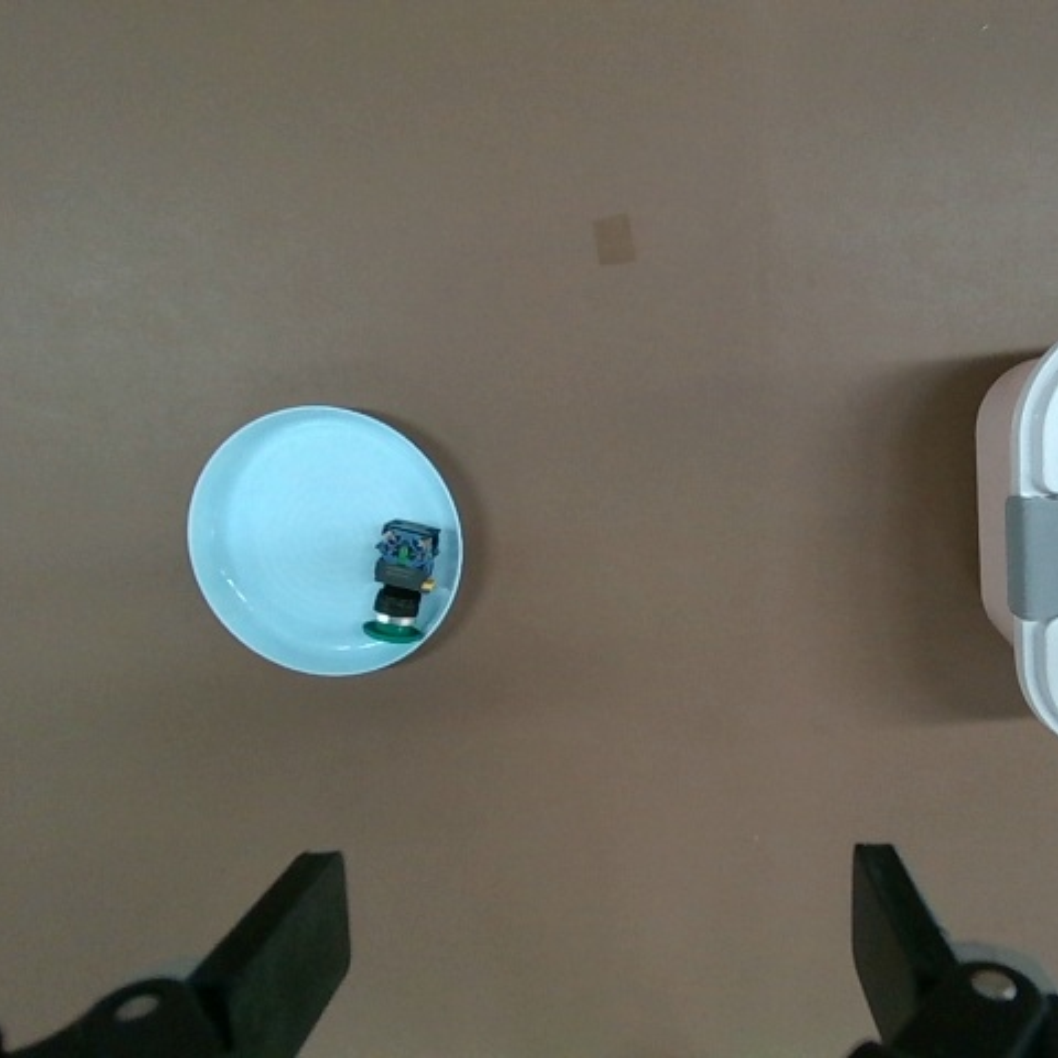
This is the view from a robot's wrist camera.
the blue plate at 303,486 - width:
18.2 centimeters
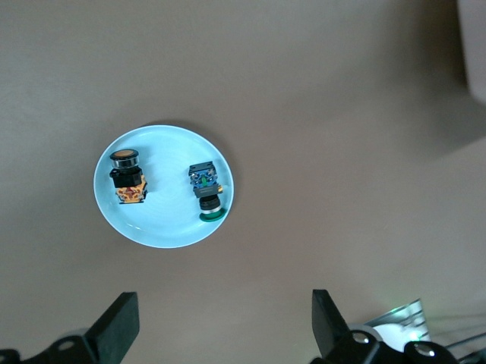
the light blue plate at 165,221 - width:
18.4 centimeters
